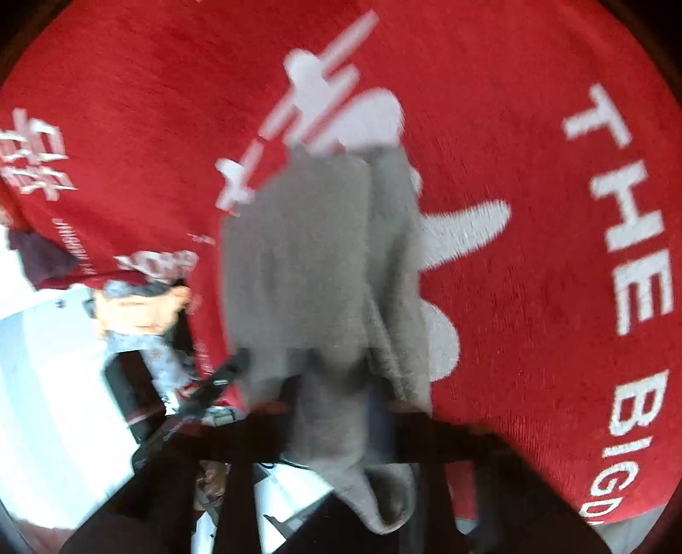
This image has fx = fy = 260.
| point (x=453, y=215) range from camera | 13.5 centimetres |
| 3D distance between point (x=423, y=248) and point (x=452, y=323) | 4.9 centimetres |
| Distance (point (x=495, y=347), point (x=134, y=326)) | 111.5 centimetres |
| point (x=143, y=438) → point (x=453, y=215) length | 31.2 centimetres |
| camera range to point (x=143, y=438) | 17.1 centimetres |
| depth reading for point (x=134, y=326) | 80.8 centimetres |
